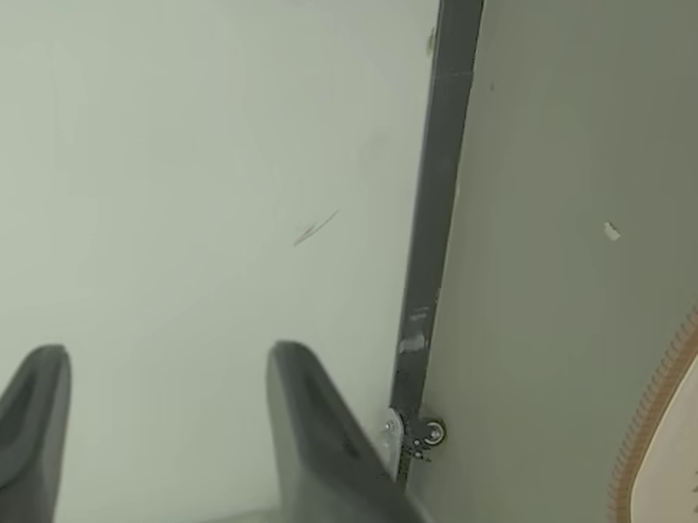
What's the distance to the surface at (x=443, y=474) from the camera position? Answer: 1056 millimetres
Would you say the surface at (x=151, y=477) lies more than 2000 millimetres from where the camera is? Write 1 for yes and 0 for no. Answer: 0
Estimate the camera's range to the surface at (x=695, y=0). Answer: 600 millimetres
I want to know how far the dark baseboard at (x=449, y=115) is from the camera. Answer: 874 millimetres
